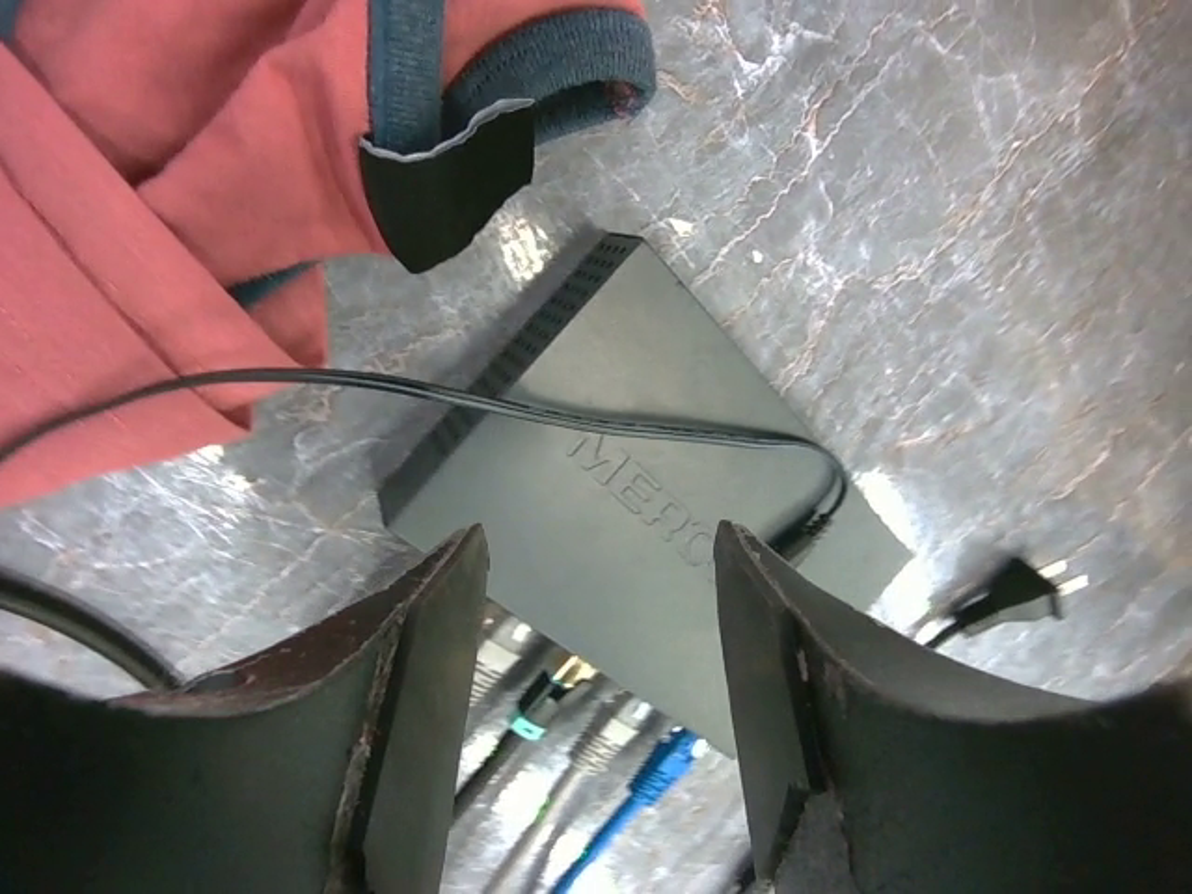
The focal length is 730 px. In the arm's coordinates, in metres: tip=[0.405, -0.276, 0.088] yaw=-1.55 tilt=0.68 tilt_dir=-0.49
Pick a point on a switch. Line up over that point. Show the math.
Switch: pixel (615, 447)
Going straight down, the gripper lands at: (529, 467)
Offset right in the picture ≈ 0.025 m
Offset up in the picture ≈ 0.002 m
Picture right, in the arm's axes = (cos(yaw), sin(yaw)) = (cos(-1.55), sin(-1.55)) = (0.021, -1.000)
Picture up, in the arm's axes = (-sin(yaw), cos(yaw)) = (1.000, 0.021)
Move = offset right × picture right + offset up × picture up = 0.025 × (0.021, -1.000) + 0.002 × (1.000, 0.021) = (0.003, -0.025) m
Target = tip + move = (0.405, -0.276) + (0.003, -0.025) = (0.408, -0.301) m
Length of the move = √(0.003² + (-0.025)²) = 0.025 m
Lined up to begin with (within 0.02 m)? 0.025 ≥ 0.02, so no
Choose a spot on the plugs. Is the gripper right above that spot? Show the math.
Plugs: pixel (542, 699)
Going straight down, the gripper lands at: (529, 467)
Offset right in the picture ≈ 0.005 m
Offset up in the picture ≈ -0.084 m
Picture right, in the arm's axes = (cos(yaw), sin(yaw)) = (cos(-1.55), sin(-1.55)) = (0.021, -1.000)
Picture up, in the arm's axes = (-sin(yaw), cos(yaw)) = (1.000, 0.021)
Move = offset right × picture right + offset up × picture up = 0.005 × (0.021, -1.000) + (-0.084) × (1.000, 0.021) = (-0.084, -0.007) m
Target = tip + move = (0.405, -0.276) + (-0.084, -0.007) = (0.321, -0.283) m
Length of the move = √((-0.084)² + (-0.007)²) = 0.084 m
Lined up (within 0.02 m)? 0.084 ≥ 0.02, so no
